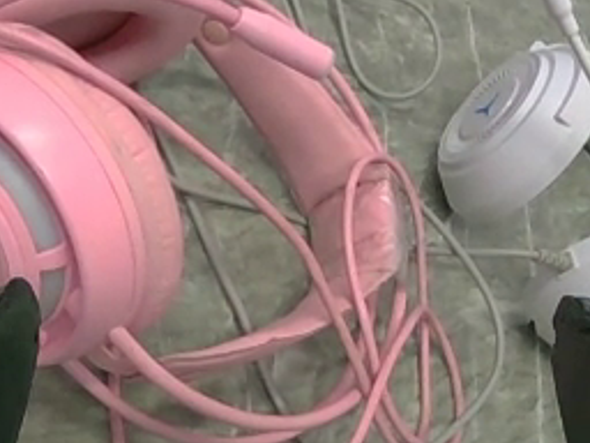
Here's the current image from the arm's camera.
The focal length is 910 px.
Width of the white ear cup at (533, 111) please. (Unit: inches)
The width of the white ear cup at (533, 111) is 3.5 inches.
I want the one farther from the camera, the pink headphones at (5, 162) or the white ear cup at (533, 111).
Between the pink headphones at (5, 162) and the white ear cup at (533, 111), the one lying at greater depth is the white ear cup.
